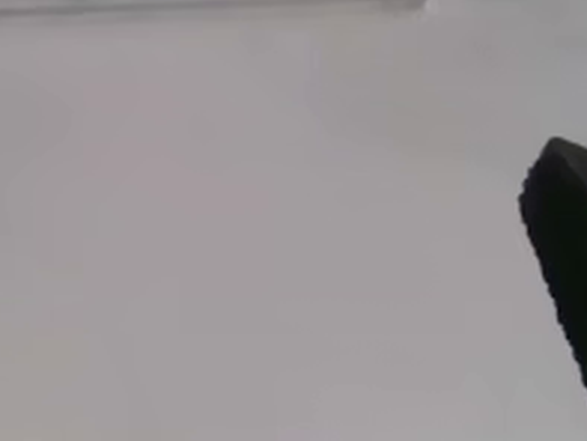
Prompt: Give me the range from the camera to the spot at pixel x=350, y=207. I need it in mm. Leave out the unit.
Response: 380

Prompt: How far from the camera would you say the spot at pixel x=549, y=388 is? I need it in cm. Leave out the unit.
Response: 32.7

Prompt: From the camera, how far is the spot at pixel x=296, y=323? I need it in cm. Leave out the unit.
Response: 33.4

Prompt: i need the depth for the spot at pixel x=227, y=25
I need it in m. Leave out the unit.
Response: 0.471

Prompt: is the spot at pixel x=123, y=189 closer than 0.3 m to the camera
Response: No.

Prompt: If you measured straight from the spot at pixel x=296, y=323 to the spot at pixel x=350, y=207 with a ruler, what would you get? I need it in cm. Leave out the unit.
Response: 6.4

